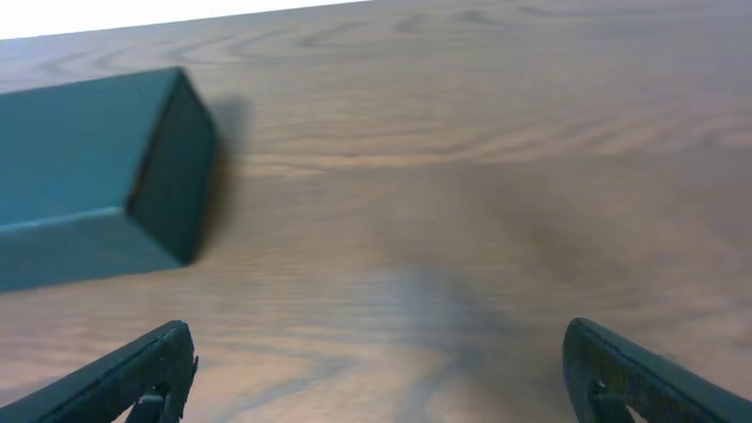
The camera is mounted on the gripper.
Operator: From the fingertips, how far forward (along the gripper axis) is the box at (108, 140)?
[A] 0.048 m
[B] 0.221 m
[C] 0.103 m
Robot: [B]
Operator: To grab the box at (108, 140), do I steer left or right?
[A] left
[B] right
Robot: [A]
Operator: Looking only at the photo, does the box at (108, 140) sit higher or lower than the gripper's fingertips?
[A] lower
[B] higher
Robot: [B]
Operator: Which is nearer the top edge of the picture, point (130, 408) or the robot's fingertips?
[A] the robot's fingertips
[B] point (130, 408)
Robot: [A]
